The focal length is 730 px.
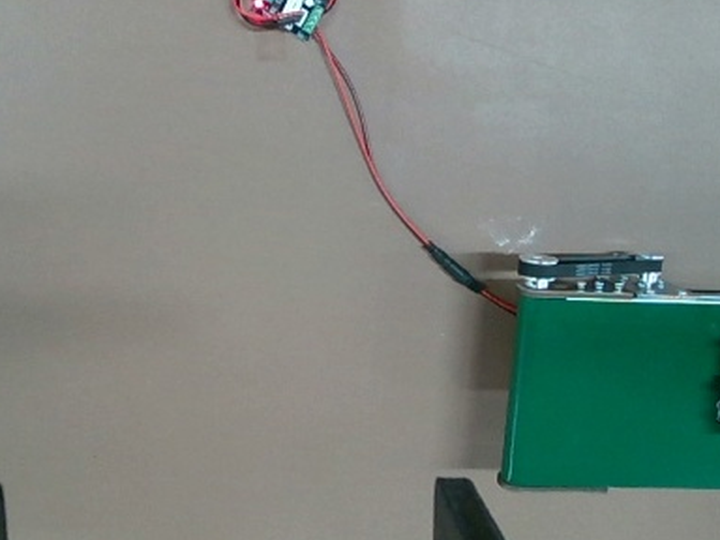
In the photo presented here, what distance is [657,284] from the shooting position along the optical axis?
0.600 metres

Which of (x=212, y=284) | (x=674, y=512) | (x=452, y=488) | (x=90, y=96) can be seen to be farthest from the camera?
(x=674, y=512)

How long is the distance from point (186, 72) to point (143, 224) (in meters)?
0.123

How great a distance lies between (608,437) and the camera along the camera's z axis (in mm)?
582

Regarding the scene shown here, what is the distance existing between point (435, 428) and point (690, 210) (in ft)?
0.905

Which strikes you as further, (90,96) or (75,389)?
(75,389)

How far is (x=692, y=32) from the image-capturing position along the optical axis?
59.3 centimetres

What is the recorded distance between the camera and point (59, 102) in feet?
1.724

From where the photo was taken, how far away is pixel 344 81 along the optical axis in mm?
558

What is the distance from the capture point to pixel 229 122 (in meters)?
0.550

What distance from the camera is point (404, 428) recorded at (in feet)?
2.073

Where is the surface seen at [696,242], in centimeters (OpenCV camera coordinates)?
(27.5, -2.4, 63.5)

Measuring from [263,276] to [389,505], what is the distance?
230 millimetres

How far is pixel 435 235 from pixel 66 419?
1.111 ft

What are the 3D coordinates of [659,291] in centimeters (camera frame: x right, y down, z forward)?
(22.3, 1.5, 57.8)

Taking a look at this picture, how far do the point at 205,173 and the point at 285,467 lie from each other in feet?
0.847

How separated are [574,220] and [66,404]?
44.2cm

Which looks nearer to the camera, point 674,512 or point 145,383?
point 145,383

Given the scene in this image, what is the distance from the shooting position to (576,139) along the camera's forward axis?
1.962ft

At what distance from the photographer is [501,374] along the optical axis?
63.5 cm

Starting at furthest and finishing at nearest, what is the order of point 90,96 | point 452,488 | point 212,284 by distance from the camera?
1. point 212,284
2. point 90,96
3. point 452,488

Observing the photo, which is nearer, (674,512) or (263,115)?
(263,115)

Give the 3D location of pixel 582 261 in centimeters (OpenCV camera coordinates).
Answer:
(16.4, -0.7, 56.8)
